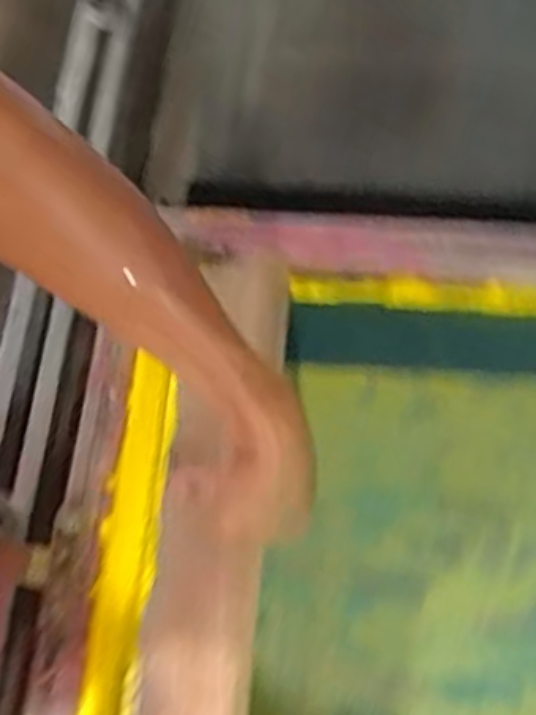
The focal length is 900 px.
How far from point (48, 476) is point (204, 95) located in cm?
38.0

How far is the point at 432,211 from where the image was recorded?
0.734 meters

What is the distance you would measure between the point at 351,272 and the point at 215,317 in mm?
224

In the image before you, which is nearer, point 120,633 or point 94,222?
point 94,222

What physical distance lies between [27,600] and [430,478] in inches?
11.65

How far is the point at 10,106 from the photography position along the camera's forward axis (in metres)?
0.457

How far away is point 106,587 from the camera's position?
616 mm

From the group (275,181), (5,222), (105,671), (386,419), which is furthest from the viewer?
(275,181)

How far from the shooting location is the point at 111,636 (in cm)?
60.2

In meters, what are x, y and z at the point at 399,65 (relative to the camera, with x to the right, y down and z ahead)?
(0.118, -0.261, 0.809)

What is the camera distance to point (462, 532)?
633mm

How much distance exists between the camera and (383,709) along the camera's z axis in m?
0.597

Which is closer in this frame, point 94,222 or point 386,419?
point 94,222

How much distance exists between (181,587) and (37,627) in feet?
0.342

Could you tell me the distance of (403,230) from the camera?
718mm

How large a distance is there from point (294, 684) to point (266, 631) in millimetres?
40

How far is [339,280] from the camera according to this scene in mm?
718

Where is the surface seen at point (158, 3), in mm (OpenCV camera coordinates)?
(-100, -325, 842)

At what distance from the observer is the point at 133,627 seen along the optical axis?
60.1cm

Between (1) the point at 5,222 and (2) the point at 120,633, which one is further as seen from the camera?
(2) the point at 120,633

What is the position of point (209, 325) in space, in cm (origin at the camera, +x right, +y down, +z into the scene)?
(-3.3, -1.8, 51.4)

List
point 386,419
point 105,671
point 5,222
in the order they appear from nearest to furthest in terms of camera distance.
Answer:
point 5,222 < point 105,671 < point 386,419

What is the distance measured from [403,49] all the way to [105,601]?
540mm
